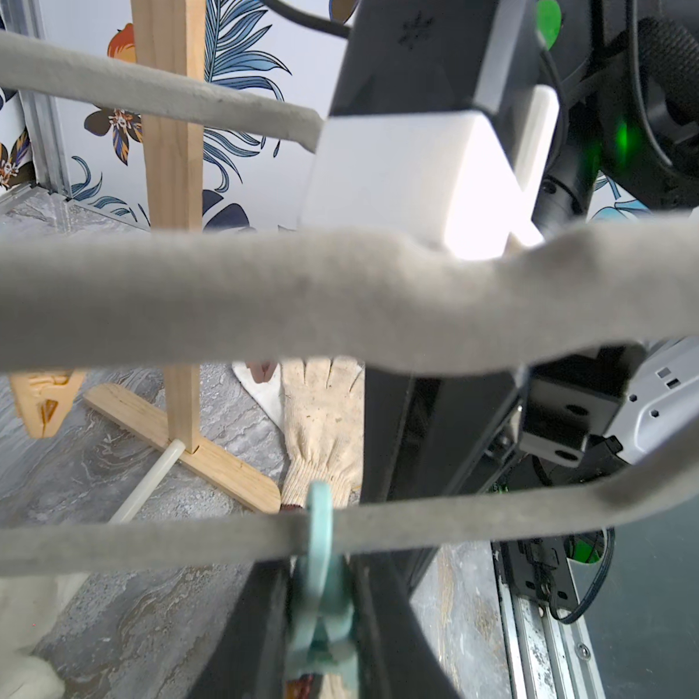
Q: Give the distance from the end effector fingertips to the teal clip seen at <320, 634>. Tell me briefly.
A: 1.6cm from the fingertips.
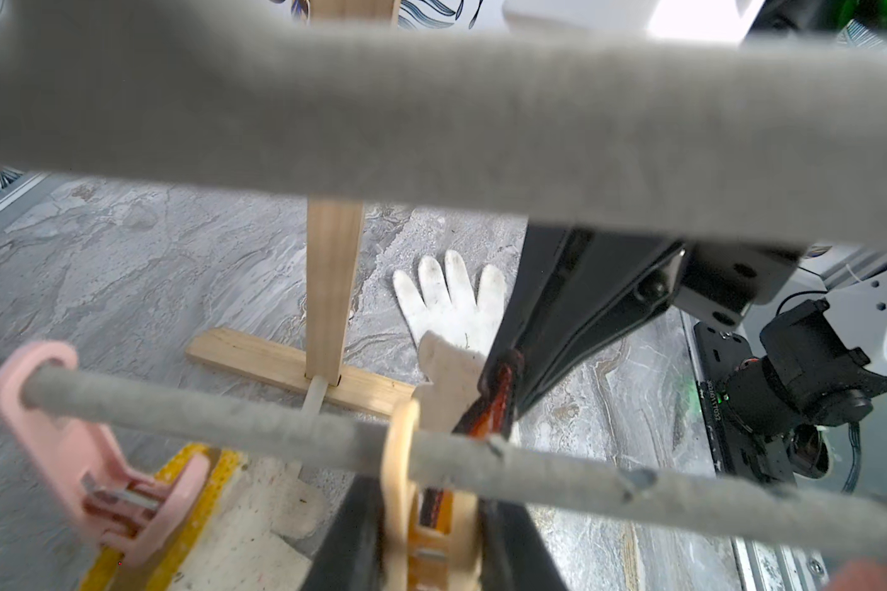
Q: Give the distance from the end effector fingertips to the beige clip seen at <433, 561>. Tell me briefly.
A: 1.4cm from the fingertips.
